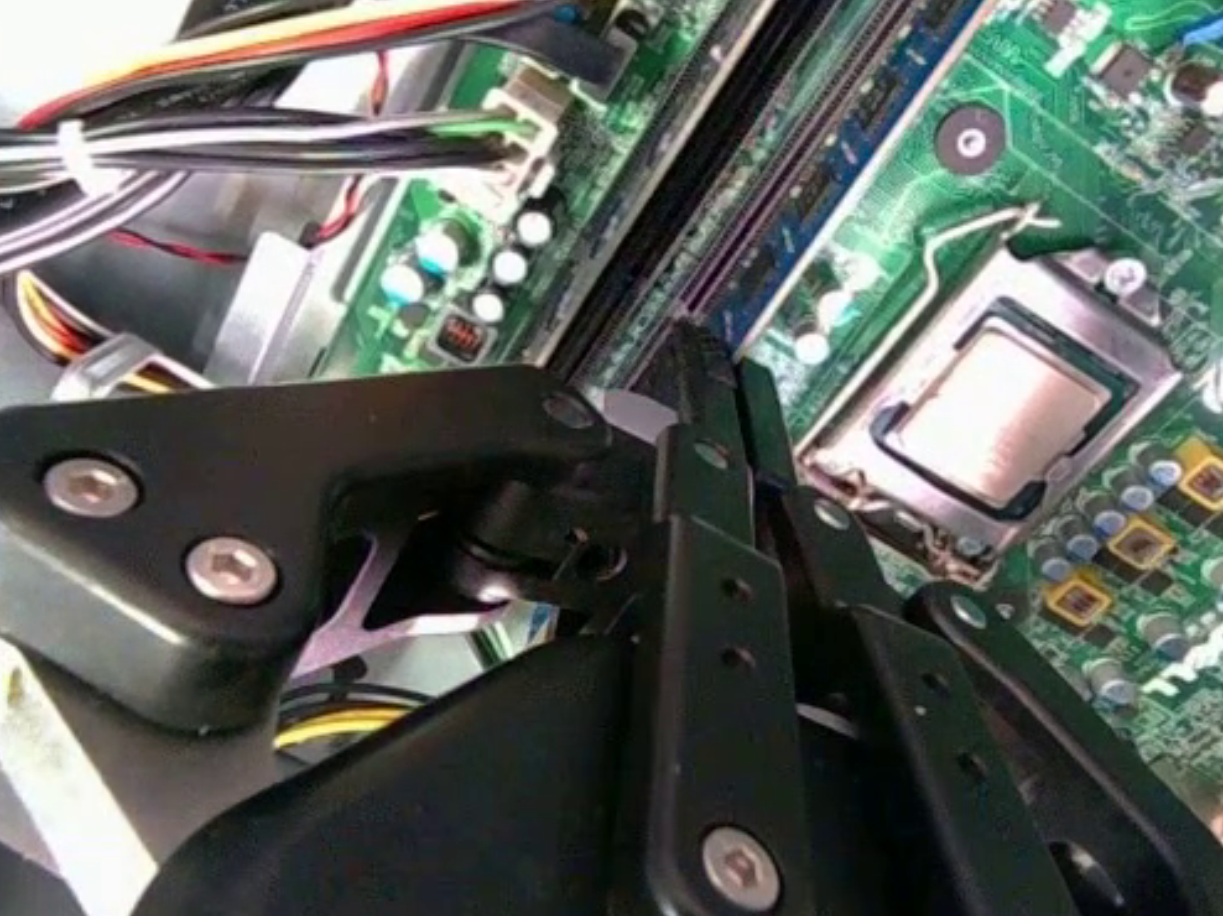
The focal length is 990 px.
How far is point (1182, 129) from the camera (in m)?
0.17
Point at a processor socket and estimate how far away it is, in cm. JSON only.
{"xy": [1008, 404], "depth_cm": 18.8}
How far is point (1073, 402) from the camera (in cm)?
18.7
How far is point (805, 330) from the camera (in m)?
0.19
